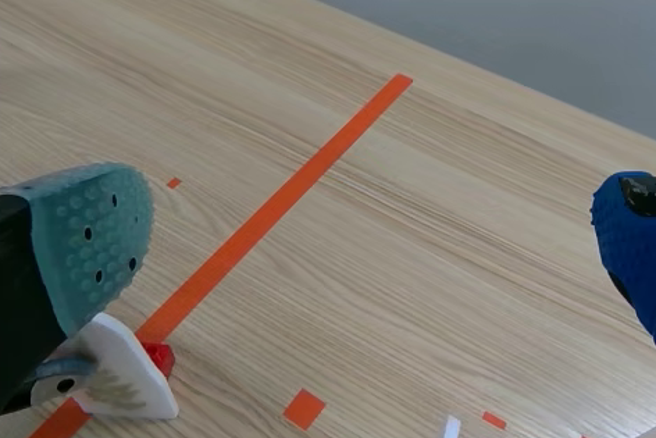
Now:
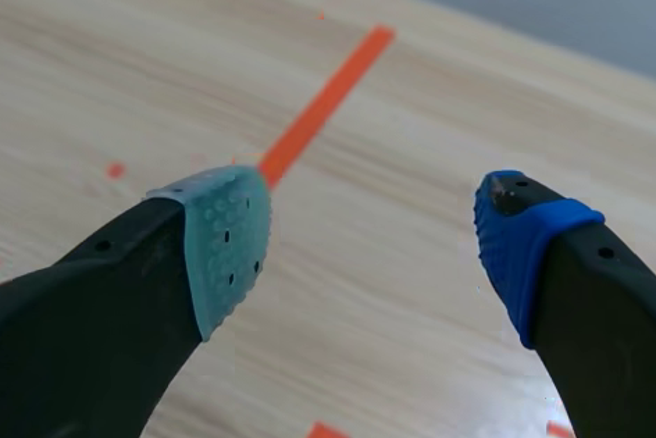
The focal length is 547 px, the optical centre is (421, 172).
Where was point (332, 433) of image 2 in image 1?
[312, 398]
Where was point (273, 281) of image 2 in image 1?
[282, 278]
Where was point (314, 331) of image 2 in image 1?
[309, 320]
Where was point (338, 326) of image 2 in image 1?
[328, 318]
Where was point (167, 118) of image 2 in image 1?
[217, 143]
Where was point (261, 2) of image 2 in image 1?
[304, 49]
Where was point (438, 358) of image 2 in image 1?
[404, 351]
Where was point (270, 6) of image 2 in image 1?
[310, 53]
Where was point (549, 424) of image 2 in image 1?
[485, 414]
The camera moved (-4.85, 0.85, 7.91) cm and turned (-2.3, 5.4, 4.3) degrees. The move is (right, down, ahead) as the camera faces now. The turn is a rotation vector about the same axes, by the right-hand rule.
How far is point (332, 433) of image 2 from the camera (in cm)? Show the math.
In image 1: (312, 398)
Lens distortion: small
Corrected for the turn = (312, 398) rotated by (2.3, -5.4, -4.3) degrees = (276, 387)
Shift in x = 276 − 332 = -56 px
Pixels from centre = 276 − 421 = -145 px
Depth = (focal length × move right − pixels from centre × move ahead) / shift = (547 × (-4.85) − (-145) × 7.91) / (-56) = (-2652.95 − (-1146.95)) / (-56) = -1506 / (-56) = 26.9 cm
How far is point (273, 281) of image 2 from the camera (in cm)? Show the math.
In image 1: (282, 278)
Lens distortion: small
Corrected for the turn = (282, 278) rotated by (2.3, -5.4, -4.3) degrees = (235, 270)
Shift in x = 235 − 273 = -38 px
Pixels from centre = 235 − 421 = -186 px
Depth = (focal length × move right − pixels from centre × move ahead) / shift = (547 × (-4.85) − (-186) × 7.91) / (-38) = (-2652.95 − (-1471.26)) / (-38) = -1181.69 / (-38) = 31.1 cm
